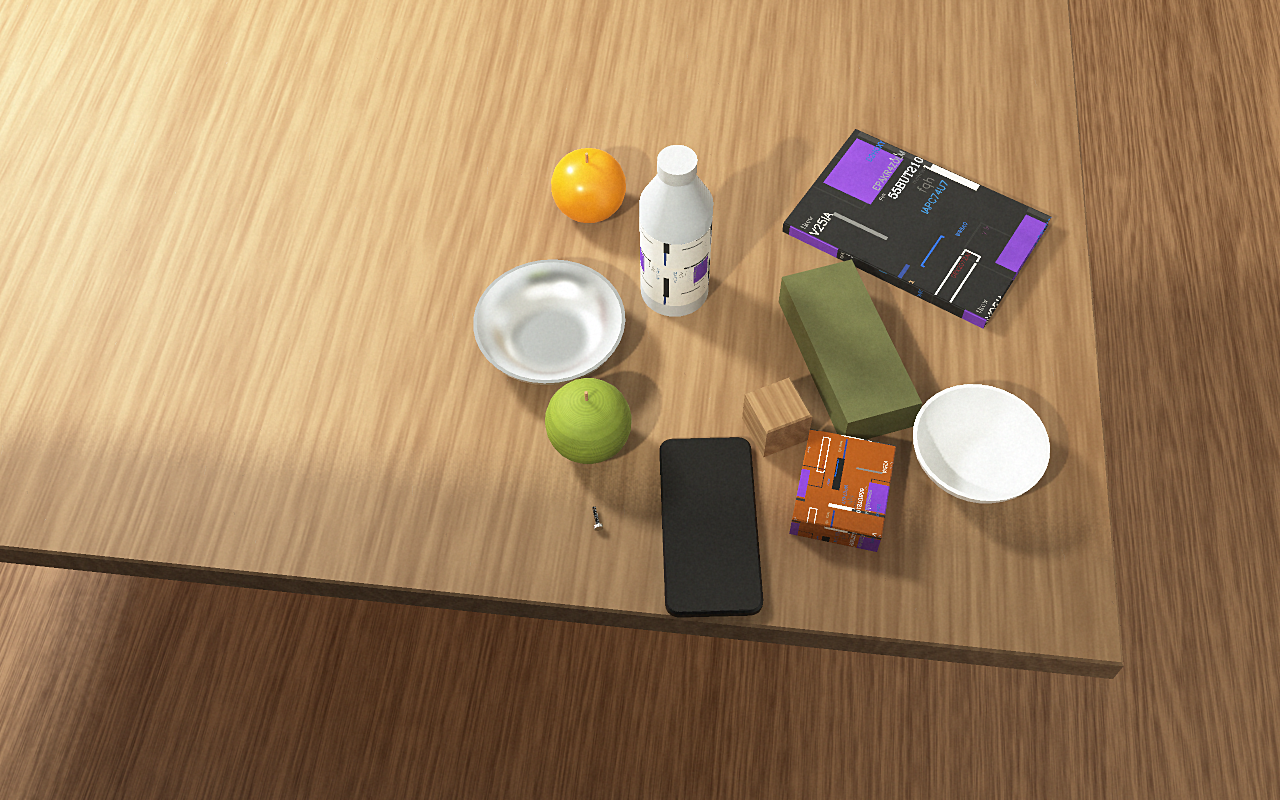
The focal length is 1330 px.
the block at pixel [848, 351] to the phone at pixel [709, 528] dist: 7.2 inches
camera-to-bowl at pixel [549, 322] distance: 43.5 inches
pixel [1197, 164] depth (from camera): 79.2 inches
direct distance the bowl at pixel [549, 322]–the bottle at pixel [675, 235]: 5.8 inches
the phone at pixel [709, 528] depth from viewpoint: 39.2 inches
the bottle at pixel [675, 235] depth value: 40.2 inches
